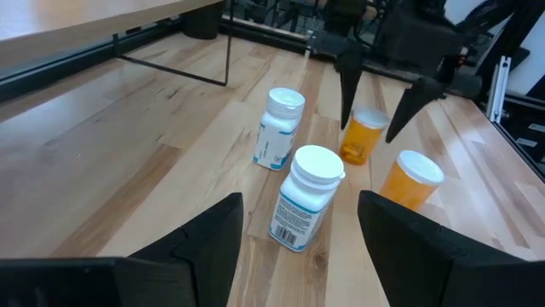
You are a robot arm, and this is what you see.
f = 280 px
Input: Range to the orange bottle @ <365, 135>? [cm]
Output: 34.6 centimetres
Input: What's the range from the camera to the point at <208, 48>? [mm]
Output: 606 millimetres
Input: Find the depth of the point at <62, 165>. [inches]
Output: 10.6 inches
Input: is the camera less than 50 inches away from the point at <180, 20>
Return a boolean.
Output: true
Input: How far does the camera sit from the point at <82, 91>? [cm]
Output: 37.6 centimetres
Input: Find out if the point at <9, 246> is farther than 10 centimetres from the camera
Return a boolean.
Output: true
